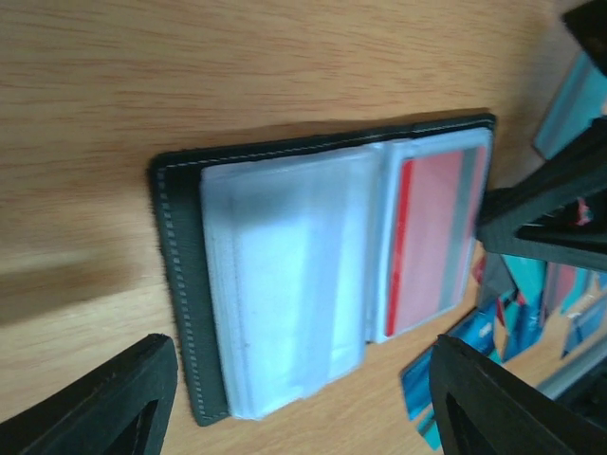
The distance between the lens and the spot at column 176, row 104 is 10.1 cm.
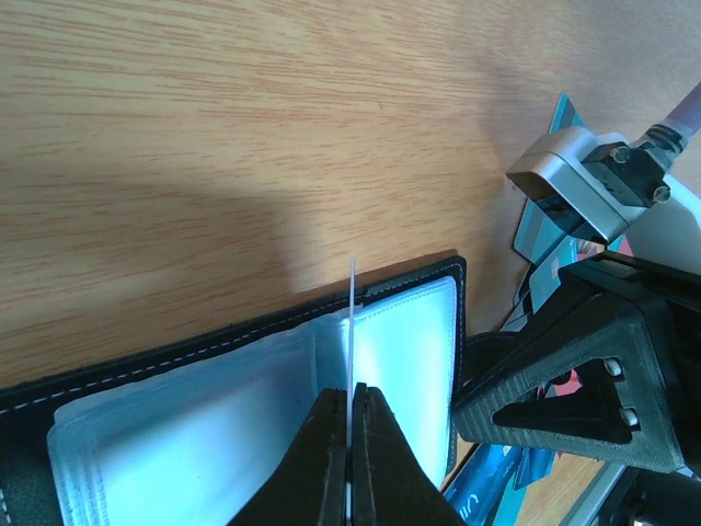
The distance between the lens and the spot at column 451, row 48 is 15.5 cm.
